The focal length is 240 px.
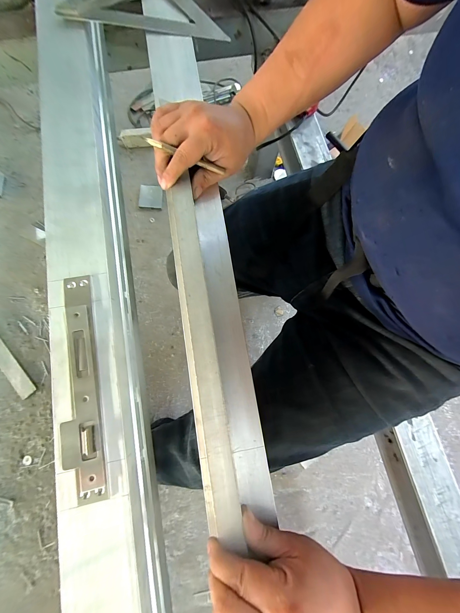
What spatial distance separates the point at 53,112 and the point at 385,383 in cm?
57.7

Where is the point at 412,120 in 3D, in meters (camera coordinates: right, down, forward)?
(0.160, -0.163, 0.212)

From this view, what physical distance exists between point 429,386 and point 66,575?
1.463 ft

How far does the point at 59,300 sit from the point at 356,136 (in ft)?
3.85

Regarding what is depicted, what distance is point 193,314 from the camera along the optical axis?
0.852 ft

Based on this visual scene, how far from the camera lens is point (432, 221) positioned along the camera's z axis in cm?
19.9

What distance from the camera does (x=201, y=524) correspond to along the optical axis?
0.70 meters

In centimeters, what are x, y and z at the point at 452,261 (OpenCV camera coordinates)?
(18.2, -3.6, 19.7)

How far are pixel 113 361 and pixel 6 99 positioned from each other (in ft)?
4.28

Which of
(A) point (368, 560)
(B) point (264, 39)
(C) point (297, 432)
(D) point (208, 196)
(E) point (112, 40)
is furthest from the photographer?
(A) point (368, 560)

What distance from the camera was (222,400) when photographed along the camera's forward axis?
24.5 cm

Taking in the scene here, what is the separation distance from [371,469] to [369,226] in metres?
0.80

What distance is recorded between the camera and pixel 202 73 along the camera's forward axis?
0.99 m

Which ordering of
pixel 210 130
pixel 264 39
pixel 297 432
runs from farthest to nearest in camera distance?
1. pixel 264 39
2. pixel 297 432
3. pixel 210 130

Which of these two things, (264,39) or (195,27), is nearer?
(195,27)

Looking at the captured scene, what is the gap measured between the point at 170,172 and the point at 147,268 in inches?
23.85

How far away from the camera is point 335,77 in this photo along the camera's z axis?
0.29 m

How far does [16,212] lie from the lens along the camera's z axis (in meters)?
0.88

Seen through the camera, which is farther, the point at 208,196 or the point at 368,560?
the point at 368,560

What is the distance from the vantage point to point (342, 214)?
0.32m

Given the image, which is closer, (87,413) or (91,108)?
(87,413)

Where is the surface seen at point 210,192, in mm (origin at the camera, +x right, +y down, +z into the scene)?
(-26, -148, 313)

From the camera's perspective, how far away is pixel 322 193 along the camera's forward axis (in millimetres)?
340
